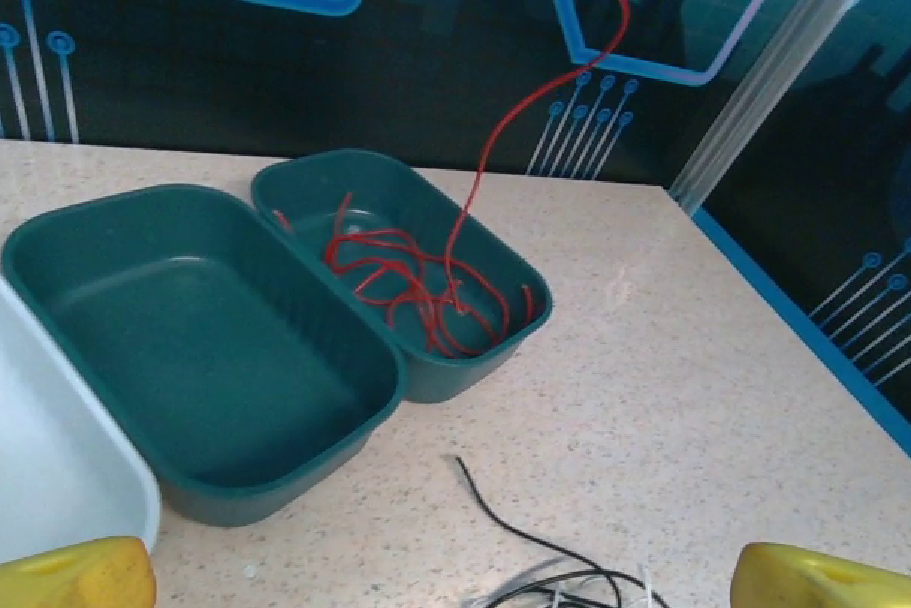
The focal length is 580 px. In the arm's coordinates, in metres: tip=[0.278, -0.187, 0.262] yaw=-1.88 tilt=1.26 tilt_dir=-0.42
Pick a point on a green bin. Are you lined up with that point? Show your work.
Green bin: at (207, 330)
Spot straight below the gripper: below the image
Gap right in the image ≈ -0.099 m
Gap up in the image ≈ 0.268 m
Image right, in the arm's axes = (cos(yaw), sin(yaw)) = (cos(-1.88), sin(-1.88)) = (-0.304, -0.953)
Image up, in the arm's axes = (-sin(yaw), cos(yaw)) = (0.953, -0.304)
Move = gap right · image right + gap up · image up = -0.099 · (-0.304, -0.953) + 0.268 · (0.953, -0.304) = (0.286, 0.013) m
Goal = tip + move = (0.278, -0.187) + (0.286, 0.013) = (0.564, -0.174) m
Length of the move = √(0.286² + 0.013²) = 0.286 m
Lined up (within 0.02 m)? 0.286 ≥ 0.02, so no
